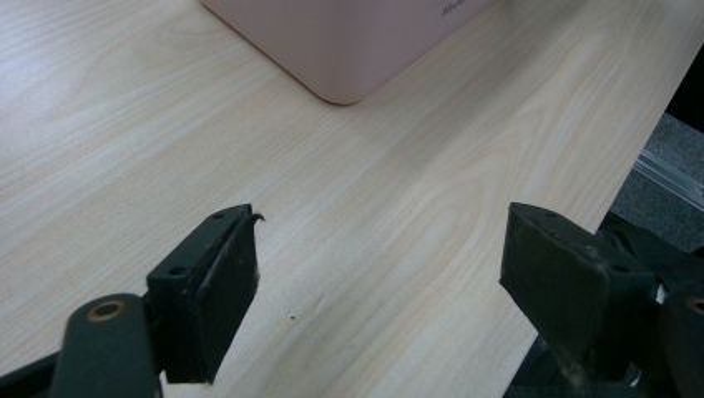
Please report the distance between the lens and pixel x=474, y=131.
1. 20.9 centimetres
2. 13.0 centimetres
1.
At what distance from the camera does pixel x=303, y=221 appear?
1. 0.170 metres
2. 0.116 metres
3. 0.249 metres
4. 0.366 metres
1.
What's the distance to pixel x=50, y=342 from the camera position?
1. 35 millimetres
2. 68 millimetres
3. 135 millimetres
3.
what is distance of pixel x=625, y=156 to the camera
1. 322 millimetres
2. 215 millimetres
2.
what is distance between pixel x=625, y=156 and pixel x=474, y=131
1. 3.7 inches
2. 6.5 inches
1.
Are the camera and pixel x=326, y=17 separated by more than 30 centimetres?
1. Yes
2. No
2.
